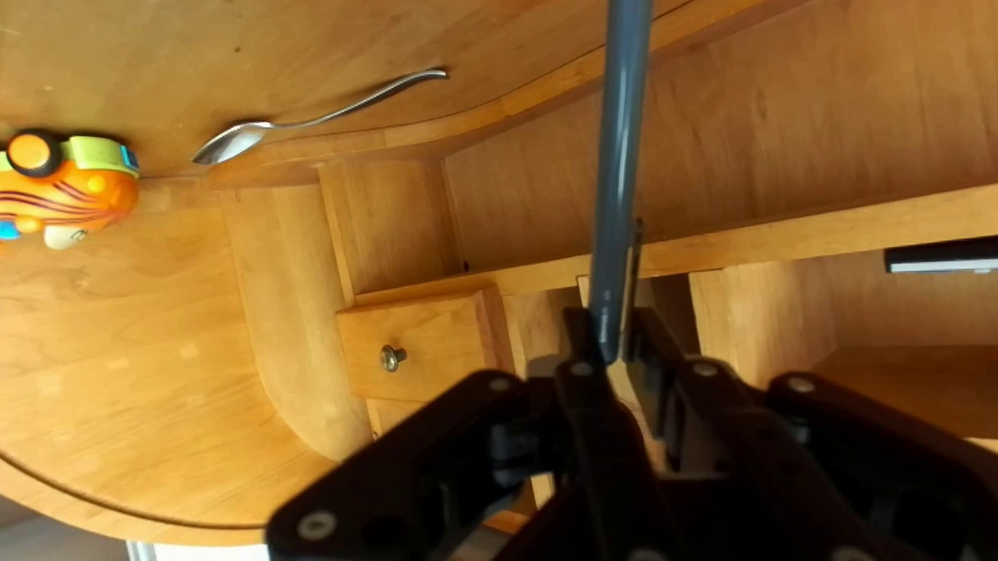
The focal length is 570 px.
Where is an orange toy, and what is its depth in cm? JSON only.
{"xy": [70, 190], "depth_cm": 37.8}
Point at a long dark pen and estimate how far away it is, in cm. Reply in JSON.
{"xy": [620, 172], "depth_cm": 14.2}
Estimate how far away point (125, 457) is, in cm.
51.5
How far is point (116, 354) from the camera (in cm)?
51.5
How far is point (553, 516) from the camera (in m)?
0.087
